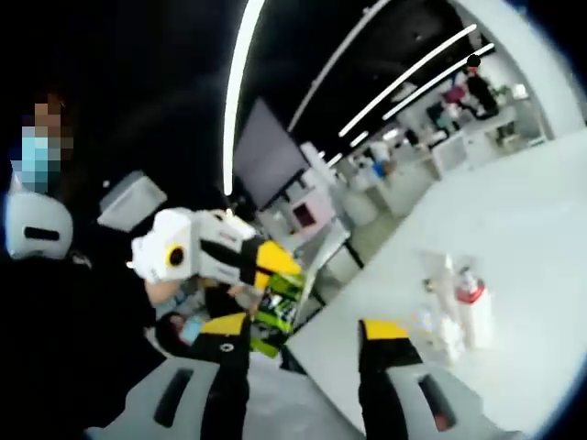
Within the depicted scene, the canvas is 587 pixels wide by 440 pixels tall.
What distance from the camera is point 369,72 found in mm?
2796

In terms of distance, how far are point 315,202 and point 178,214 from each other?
0.676 m

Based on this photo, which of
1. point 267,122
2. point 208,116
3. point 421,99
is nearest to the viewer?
point 267,122

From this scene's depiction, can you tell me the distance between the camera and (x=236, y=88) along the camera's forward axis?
59.82 inches

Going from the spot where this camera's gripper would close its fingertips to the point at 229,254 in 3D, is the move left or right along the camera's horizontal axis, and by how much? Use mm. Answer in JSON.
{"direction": "left", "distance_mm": 99}

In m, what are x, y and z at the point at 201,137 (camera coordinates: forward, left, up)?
(2.265, 1.484, 1.331)

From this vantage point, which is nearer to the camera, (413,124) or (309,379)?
(309,379)

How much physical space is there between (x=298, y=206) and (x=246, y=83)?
2166 millimetres

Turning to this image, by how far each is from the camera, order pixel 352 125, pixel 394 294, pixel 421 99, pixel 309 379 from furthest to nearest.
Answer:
1. pixel 352 125
2. pixel 421 99
3. pixel 394 294
4. pixel 309 379

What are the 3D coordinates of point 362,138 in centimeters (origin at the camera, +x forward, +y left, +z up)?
(484.8, -160.2, 254.6)

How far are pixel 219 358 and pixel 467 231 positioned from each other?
639 millimetres

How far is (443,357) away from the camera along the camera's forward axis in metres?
0.207

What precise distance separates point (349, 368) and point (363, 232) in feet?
11.032

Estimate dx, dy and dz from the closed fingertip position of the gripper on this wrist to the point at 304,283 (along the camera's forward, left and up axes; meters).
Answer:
(0.046, 0.012, 0.006)

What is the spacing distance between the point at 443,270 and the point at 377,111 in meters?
5.604

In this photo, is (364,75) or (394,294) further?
(364,75)

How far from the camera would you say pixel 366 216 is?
3587 millimetres

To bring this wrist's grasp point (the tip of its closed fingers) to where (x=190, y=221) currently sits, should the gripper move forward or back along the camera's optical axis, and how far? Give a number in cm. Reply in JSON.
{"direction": "forward", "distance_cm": 5.4}

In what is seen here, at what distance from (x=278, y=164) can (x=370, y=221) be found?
324.9cm

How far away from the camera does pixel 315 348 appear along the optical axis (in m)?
0.462

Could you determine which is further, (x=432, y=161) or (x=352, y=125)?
(x=352, y=125)

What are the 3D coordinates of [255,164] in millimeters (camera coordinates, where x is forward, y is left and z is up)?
(855, 233, 307)

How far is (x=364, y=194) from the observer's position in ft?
11.500

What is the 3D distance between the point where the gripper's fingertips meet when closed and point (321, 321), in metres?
0.512

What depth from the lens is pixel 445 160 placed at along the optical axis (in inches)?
52.42

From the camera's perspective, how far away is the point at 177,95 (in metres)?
1.383

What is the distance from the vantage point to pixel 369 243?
9.509ft
